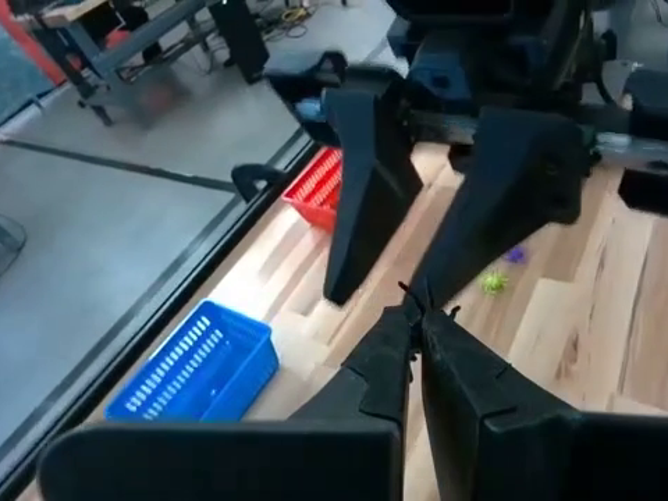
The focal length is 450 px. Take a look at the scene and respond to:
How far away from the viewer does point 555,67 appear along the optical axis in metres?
0.152

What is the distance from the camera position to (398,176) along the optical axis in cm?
18.2

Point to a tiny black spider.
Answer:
[412,294]

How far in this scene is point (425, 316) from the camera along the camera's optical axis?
0.097 meters

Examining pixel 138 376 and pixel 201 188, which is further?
pixel 201 188

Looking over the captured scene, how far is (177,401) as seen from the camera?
1.651ft

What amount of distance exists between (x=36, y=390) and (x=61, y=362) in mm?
133

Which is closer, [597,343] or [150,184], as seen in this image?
[597,343]

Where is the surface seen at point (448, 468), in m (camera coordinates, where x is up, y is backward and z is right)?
(-0.036, -0.073, 0.019)

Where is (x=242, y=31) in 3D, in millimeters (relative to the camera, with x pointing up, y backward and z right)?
(1513, -3172, -621)

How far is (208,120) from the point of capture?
3.246 m

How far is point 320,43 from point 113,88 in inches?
65.63

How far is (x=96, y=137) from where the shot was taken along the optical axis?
3.751m

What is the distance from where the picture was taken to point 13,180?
371.0 centimetres

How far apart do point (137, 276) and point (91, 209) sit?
3.037ft

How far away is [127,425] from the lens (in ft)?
0.120

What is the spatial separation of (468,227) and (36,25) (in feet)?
13.491
